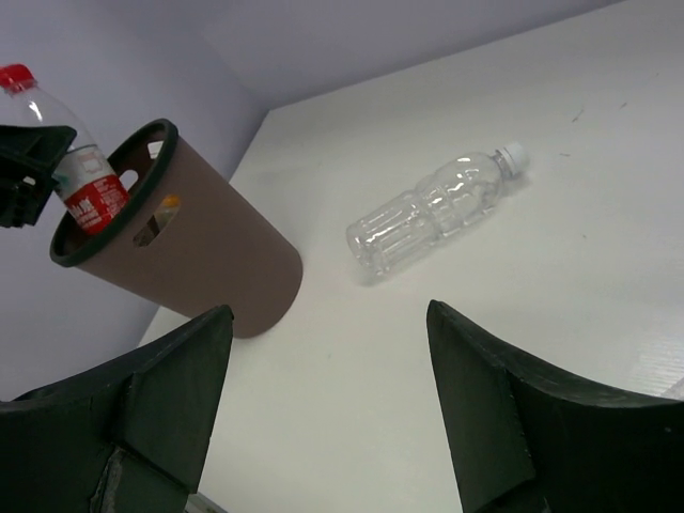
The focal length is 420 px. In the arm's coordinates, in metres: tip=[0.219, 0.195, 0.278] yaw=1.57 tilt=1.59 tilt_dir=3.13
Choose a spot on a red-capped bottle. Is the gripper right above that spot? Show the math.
Red-capped bottle: pixel (93, 195)
Where the gripper would land: (534, 476)
Offset right in the image ≈ -0.300 m
Offset up in the image ≈ 0.256 m
Image right, in the arm's axes = (cos(yaw), sin(yaw)) = (cos(1.57), sin(1.57)) = (0.001, 1.000)
Image up, in the arm's axes = (-sin(yaw), cos(yaw)) = (-1.000, 0.001)
Move = offset right × image right + offset up × image up = -0.300 × (0.001, 1.000) + 0.256 × (-1.000, 0.001) = (-0.256, -0.300) m
Goal = tip + move = (0.219, 0.195) + (-0.256, -0.300) = (-0.037, -0.105) m
Length of the move = √((-0.256)² + (-0.300)²) = 0.394 m
Lined up (within 0.02 m)? 0.394 ≥ 0.02, so no
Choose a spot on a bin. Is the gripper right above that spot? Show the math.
Bin: pixel (217, 253)
Where the gripper would land: (534, 476)
Offset right in the image ≈ -0.240 m
Offset up in the image ≈ 0.235 m
Image right, in the arm's axes = (cos(yaw), sin(yaw)) = (cos(1.57), sin(1.57)) = (0.001, 1.000)
Image up, in the arm's axes = (-sin(yaw), cos(yaw)) = (-1.000, 0.001)
Move = offset right × image right + offset up × image up = -0.240 × (0.001, 1.000) + 0.235 × (-1.000, 0.001) = (-0.235, -0.240) m
Goal = tip + move = (0.219, 0.195) + (-0.235, -0.240) = (-0.016, -0.045) m
Length of the move = √((-0.235)² + (-0.240)²) = 0.336 m
Lined up (within 0.02 m)? 0.336 ≥ 0.02, so no
